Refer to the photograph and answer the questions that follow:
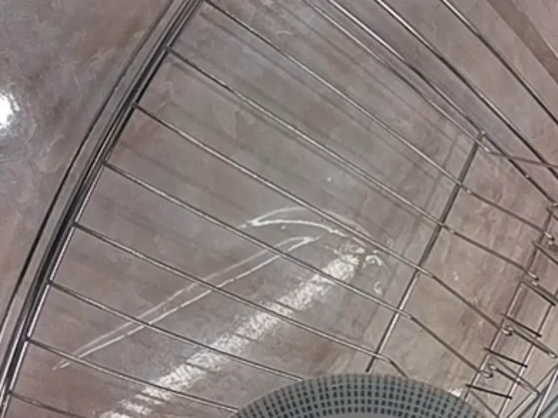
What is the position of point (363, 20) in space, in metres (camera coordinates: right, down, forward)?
(0.049, -0.115, 0.291)

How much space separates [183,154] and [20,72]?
0.10m

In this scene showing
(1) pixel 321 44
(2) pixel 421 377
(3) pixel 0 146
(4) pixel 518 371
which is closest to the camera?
(3) pixel 0 146

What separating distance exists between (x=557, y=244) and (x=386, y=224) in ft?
0.67

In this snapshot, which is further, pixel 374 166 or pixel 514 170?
pixel 514 170

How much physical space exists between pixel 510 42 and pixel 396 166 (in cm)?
14.8

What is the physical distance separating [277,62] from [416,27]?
4.07 inches

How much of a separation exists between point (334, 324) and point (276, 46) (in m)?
0.17

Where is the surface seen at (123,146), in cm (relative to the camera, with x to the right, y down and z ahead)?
(-7.9, -3.1, 24.6)

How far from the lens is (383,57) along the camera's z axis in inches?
11.87

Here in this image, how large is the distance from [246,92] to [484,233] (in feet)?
0.70

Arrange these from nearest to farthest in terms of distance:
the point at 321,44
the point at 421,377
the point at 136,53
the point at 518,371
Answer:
1. the point at 136,53
2. the point at 321,44
3. the point at 421,377
4. the point at 518,371

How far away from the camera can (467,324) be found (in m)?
0.37

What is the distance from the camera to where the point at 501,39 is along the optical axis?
0.34 meters

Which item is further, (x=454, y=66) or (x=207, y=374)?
(x=454, y=66)

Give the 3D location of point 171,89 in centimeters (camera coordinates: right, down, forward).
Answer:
(-5.6, -6.1, 25.2)

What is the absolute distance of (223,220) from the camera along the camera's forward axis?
0.901 feet

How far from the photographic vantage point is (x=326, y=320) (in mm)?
312

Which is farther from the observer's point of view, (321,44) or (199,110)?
(321,44)

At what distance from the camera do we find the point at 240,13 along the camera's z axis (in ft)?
0.85

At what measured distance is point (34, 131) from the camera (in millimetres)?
226

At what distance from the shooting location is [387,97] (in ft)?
1.01

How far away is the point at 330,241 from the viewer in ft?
1.00
